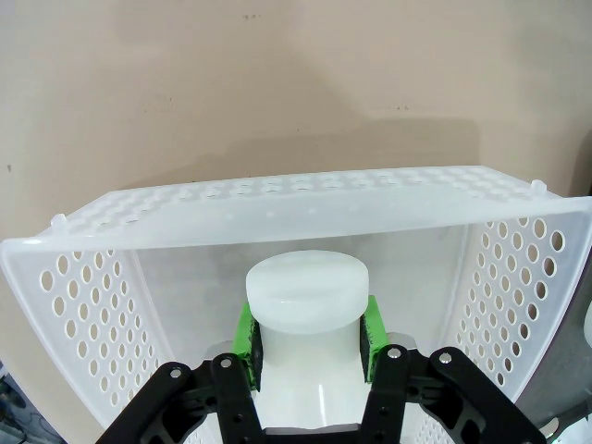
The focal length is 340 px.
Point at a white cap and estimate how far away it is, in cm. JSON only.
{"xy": [311, 291], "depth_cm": 12.4}
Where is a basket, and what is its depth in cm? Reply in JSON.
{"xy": [126, 289], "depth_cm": 16.2}
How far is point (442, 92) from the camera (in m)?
0.138
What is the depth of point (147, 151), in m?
0.145
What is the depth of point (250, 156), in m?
0.149
